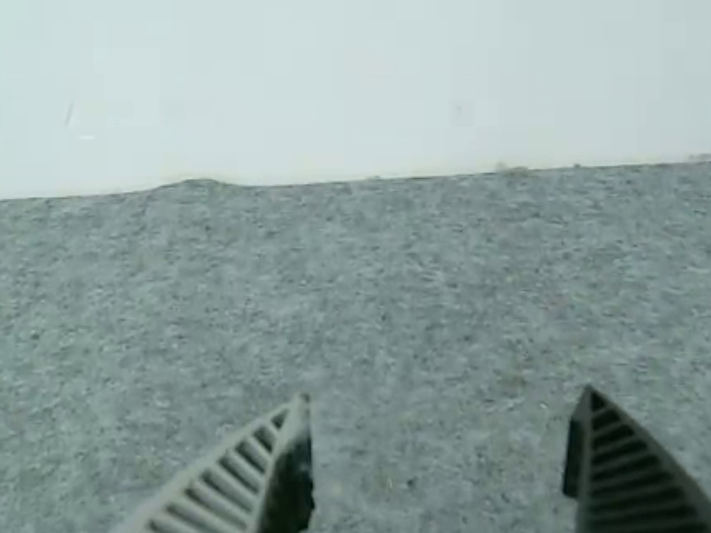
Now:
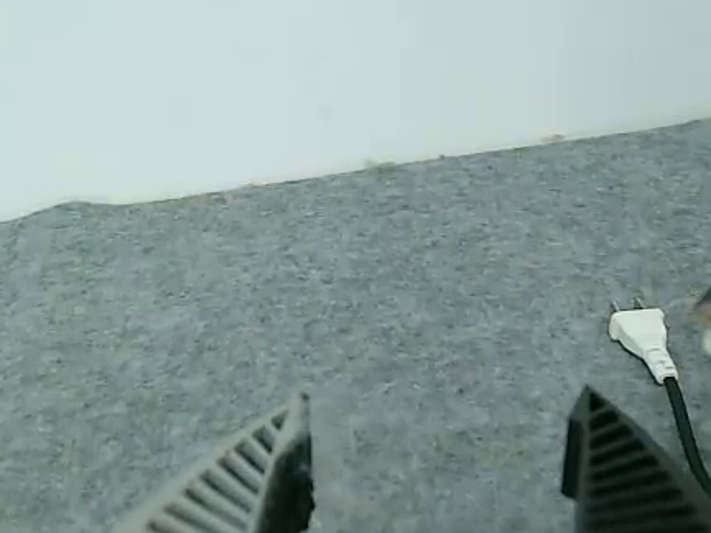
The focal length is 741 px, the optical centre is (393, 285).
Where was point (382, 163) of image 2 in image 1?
[514, 167]
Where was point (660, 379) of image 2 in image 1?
out of view
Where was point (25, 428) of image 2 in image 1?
[144, 400]
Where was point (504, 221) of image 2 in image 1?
[643, 240]
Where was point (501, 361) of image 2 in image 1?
[636, 390]
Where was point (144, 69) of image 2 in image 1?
[288, 52]
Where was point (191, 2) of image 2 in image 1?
out of view
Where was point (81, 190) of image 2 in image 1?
[211, 167]
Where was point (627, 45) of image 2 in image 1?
out of view
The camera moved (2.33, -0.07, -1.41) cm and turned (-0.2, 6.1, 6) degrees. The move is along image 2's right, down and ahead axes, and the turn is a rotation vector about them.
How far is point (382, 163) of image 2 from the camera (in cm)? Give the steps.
In image 1: (514, 167)
Lens distortion: small
Without the rotation = (514, 167) rotated by (0.2, -6.1, -6) degrees = (421, 158)
Shift in x = 421 - 382 = 39 px
Pixels from centre = 421 - 393 = 28 px
Depth = (focal length * move right - pixels from centre * move ahead) / shift = (741 * 2.33 - 28 * (-1.41)) / 39 = (1726.53 - (-39.48)) / 39 = 1766.01 / 39 = 45.3 cm
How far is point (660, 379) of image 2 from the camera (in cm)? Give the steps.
In image 1: out of view, so can't triangulate
Estimated depth ≈ 30.7 cm
